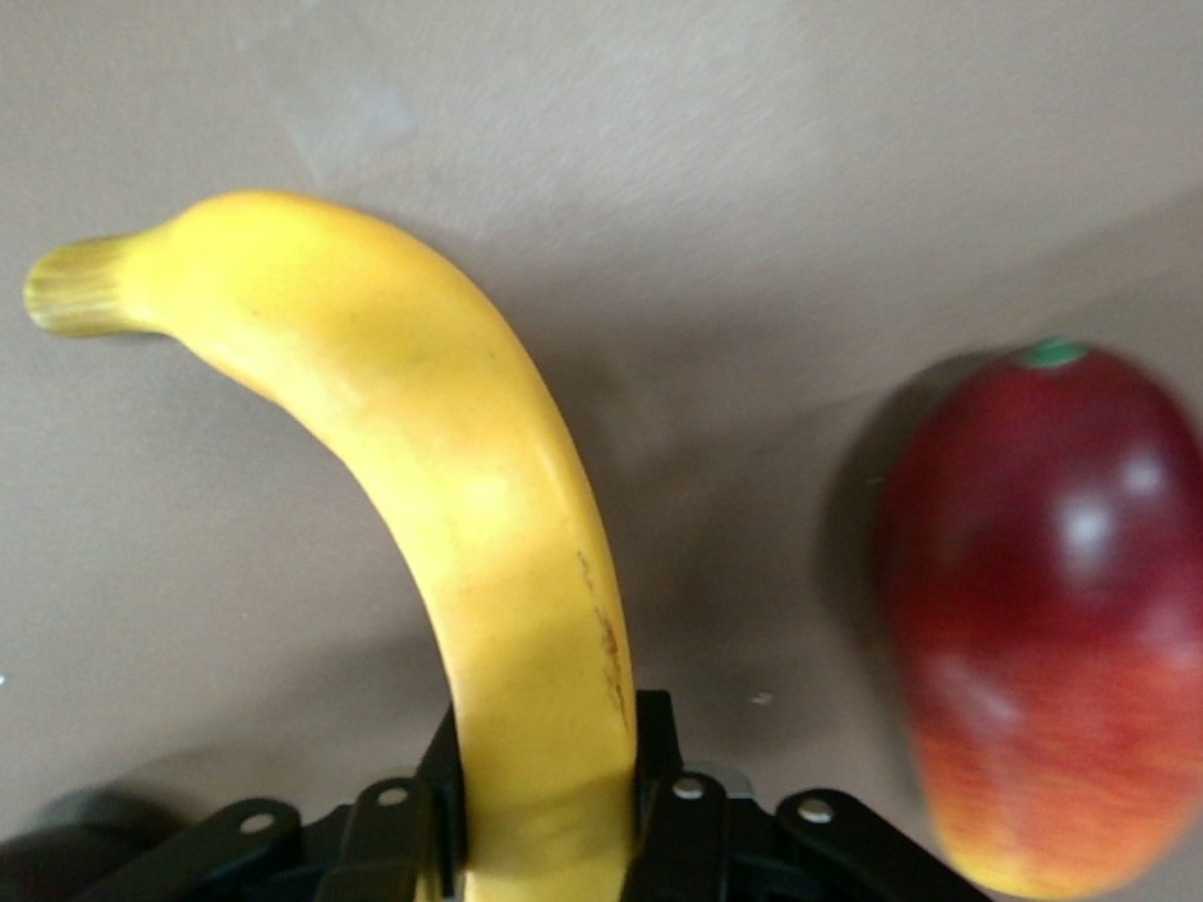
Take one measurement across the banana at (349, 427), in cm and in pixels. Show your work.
Actual size ~ 13.0 cm
Edge pixels: (187, 210), (632, 807)
Size in pixels = sqrt((632 - 187)**2 + (807 - 210)**2) = 745 px
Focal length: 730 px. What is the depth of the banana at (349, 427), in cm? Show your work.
Depth = focal length * actual size / size in pixels = 730 * 13.0 / 745 = 12.7 cm
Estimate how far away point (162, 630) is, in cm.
17.6
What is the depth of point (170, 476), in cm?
16.5
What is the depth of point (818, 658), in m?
0.18
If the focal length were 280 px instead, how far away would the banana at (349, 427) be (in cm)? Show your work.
Depth = focal length * actual size / size in pixels = 280 * 13.0 / 745 = 4.9 cm
